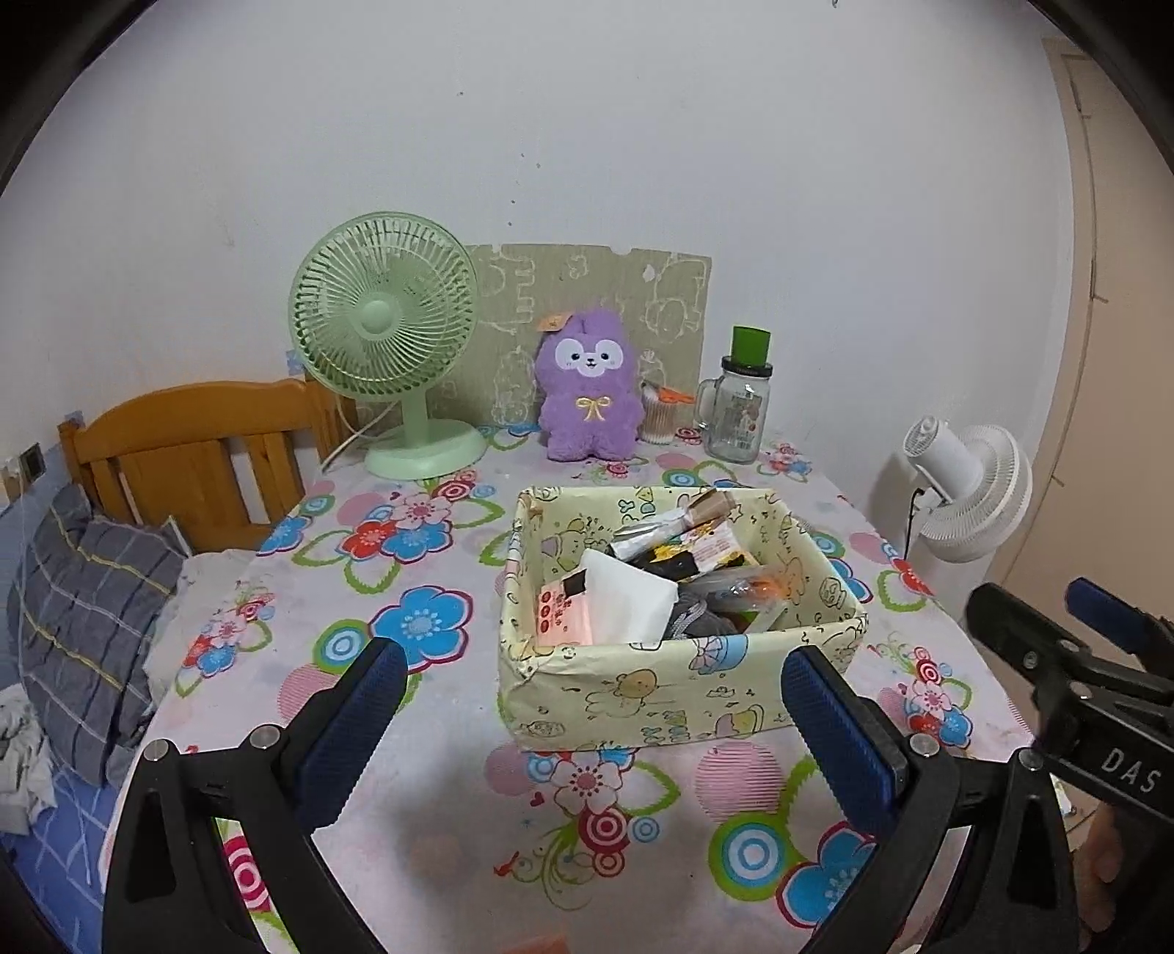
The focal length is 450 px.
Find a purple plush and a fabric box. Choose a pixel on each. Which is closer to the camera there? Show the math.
Purple plush: at (585, 369), depth ≈ 56.6 cm
Fabric box: at (687, 690), depth ≈ 20.9 cm
Comparison: 20.9 < 56.6
Closer: fabric box
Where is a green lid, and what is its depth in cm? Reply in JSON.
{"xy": [752, 343], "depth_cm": 53.3}
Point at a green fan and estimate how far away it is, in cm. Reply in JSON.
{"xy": [381, 299], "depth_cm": 37.9}
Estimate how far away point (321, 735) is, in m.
0.066
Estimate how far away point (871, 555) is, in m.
0.426
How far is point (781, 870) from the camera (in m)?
0.171
